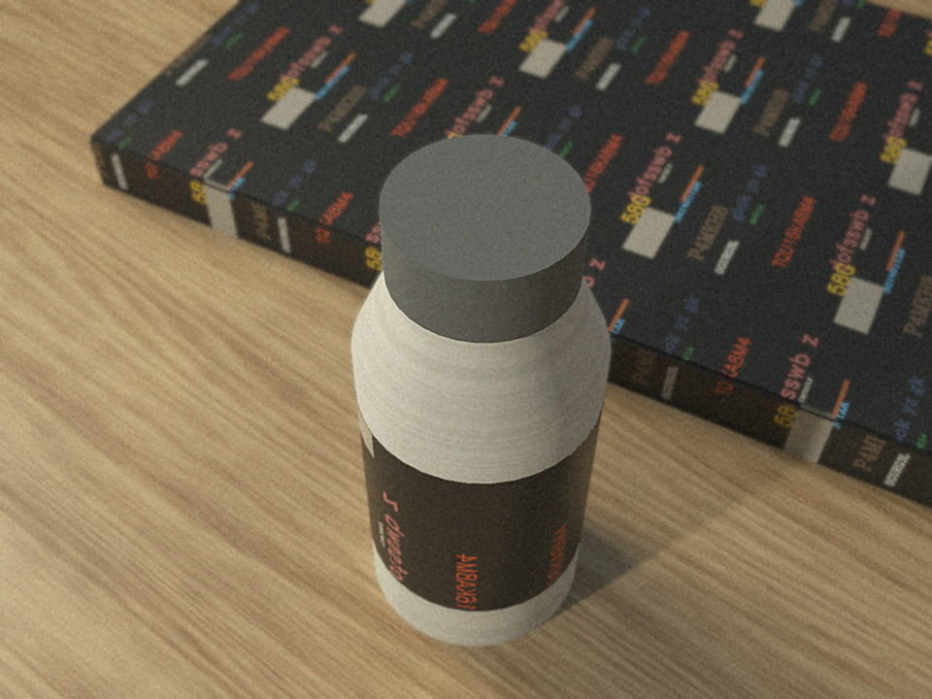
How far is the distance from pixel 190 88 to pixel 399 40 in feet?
0.197

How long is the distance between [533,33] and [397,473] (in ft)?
0.593

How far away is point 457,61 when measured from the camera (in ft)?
1.040

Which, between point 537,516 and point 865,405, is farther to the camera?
point 865,405

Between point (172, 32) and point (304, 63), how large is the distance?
0.062 m

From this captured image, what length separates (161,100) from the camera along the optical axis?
1.001 ft

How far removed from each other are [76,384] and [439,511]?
11.7 centimetres

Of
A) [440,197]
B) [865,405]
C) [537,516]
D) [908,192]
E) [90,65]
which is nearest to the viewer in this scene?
[440,197]

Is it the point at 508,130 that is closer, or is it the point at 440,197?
the point at 440,197

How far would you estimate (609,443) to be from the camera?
25.6cm

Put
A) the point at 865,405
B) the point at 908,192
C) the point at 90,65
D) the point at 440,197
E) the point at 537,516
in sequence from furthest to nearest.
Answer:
the point at 90,65 > the point at 908,192 > the point at 865,405 > the point at 537,516 > the point at 440,197

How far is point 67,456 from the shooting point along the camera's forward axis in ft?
0.828

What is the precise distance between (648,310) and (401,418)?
0.332 ft

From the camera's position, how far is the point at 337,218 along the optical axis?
0.277m

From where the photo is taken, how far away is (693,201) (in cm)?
28.2

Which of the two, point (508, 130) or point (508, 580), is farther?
point (508, 130)

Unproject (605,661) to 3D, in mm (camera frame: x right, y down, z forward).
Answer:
(27, 61, 223)

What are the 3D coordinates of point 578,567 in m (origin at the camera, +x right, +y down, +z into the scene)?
(0.023, 0.045, 0.236)

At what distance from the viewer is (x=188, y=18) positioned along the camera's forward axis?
0.357 m

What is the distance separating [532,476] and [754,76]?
178 millimetres

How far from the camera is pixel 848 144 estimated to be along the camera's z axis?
296mm

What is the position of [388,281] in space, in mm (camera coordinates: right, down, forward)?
(-11, -10, 165)

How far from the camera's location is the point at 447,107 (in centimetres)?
30.4
